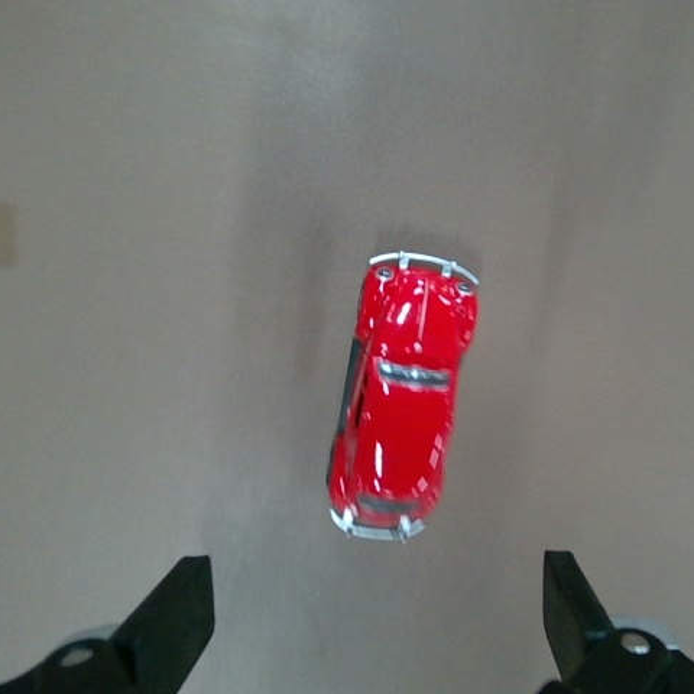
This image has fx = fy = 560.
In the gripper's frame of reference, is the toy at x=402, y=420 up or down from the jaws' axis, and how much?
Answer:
1.4 inches up.
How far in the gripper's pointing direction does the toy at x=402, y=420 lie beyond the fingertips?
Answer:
1.5 inches.
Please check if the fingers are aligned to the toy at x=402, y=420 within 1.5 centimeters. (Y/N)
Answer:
N.
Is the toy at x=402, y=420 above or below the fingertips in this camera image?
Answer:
Above.
